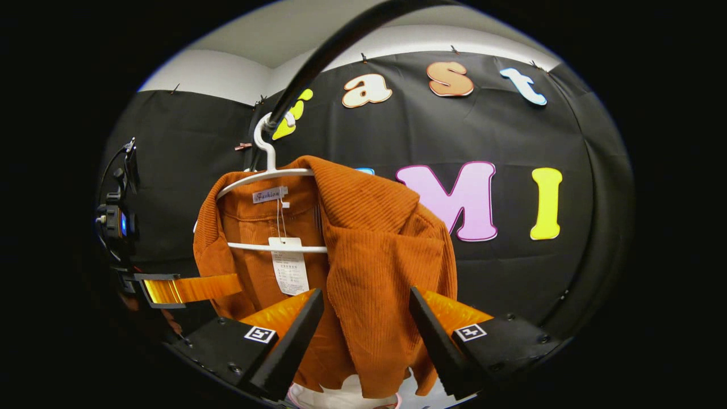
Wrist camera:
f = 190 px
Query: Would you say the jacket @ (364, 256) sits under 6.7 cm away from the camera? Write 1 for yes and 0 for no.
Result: 0
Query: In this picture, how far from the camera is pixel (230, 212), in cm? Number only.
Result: 20.7
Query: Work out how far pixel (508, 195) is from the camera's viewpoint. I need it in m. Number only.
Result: 0.462
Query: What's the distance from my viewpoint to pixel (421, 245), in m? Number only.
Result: 0.162
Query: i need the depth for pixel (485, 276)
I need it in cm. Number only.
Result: 49.7
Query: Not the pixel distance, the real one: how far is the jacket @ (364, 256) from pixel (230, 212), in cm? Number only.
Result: 20.1
